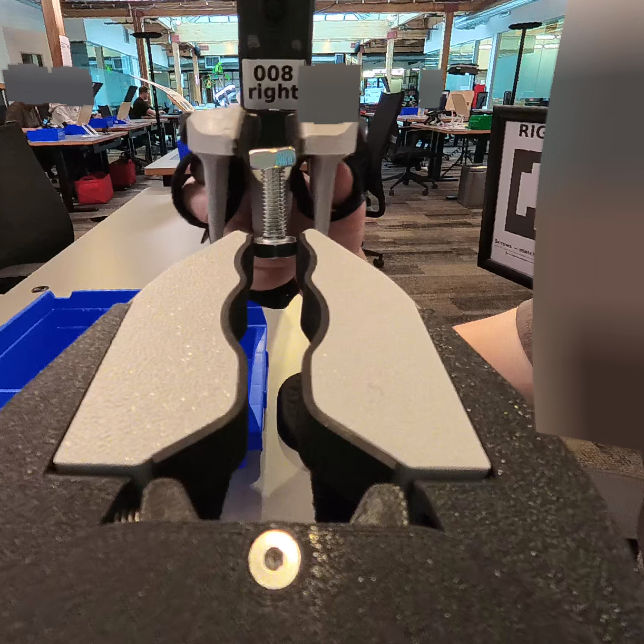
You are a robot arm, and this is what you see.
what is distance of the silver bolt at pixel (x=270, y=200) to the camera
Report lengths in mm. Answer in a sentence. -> From the viewpoint of this photo, the silver bolt at pixel (x=270, y=200) is 125 millimeters away.
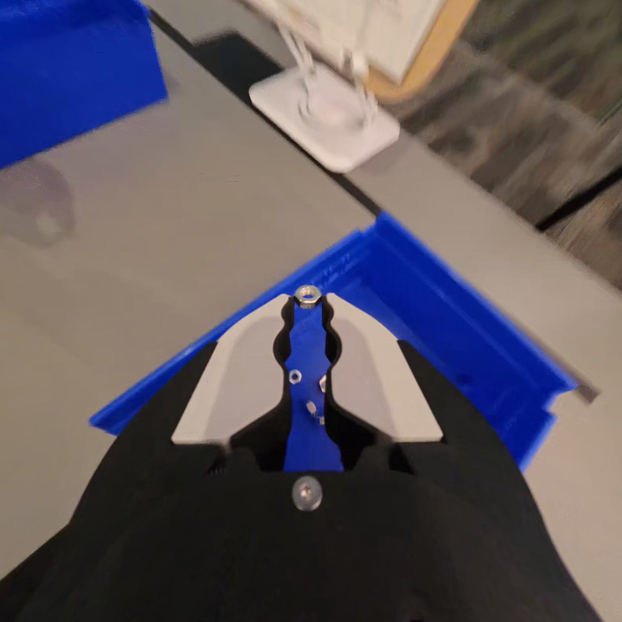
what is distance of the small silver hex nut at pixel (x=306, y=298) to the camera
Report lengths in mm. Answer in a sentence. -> From the viewpoint of this photo, the small silver hex nut at pixel (x=306, y=298) is 144 millimeters away.
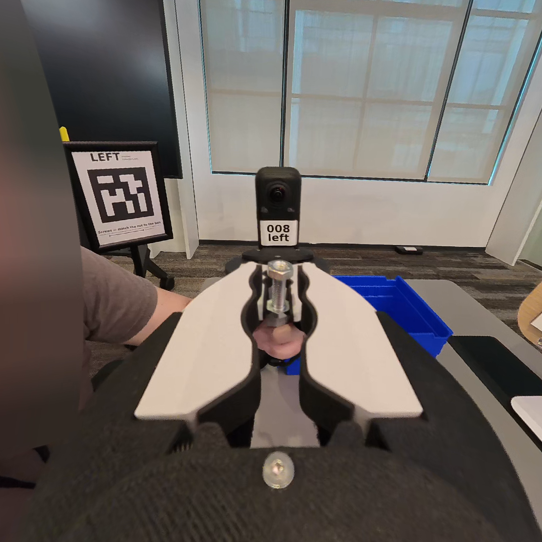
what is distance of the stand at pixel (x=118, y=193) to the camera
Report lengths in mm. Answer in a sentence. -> From the viewpoint of this photo, the stand at pixel (x=118, y=193) is 843 millimeters away.
